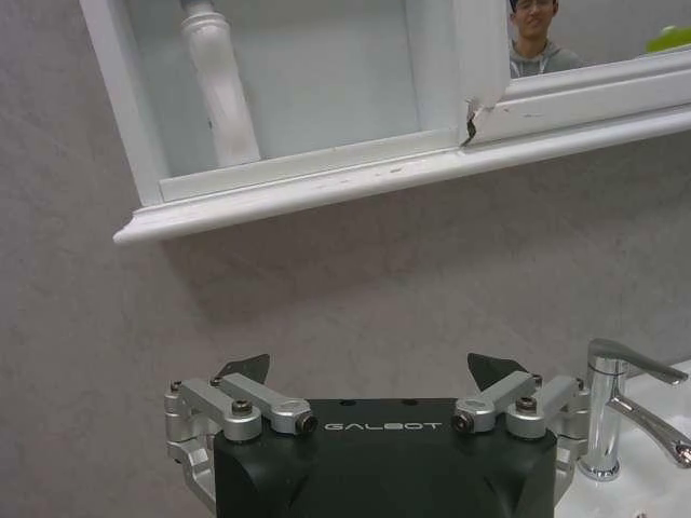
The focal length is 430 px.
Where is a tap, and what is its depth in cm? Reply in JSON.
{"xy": [610, 356], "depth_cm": 49.8}
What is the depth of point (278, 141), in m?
0.464
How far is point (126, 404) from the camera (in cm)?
50.4
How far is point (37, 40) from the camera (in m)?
0.409
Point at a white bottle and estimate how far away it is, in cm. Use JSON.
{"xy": [205, 27], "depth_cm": 36.6}
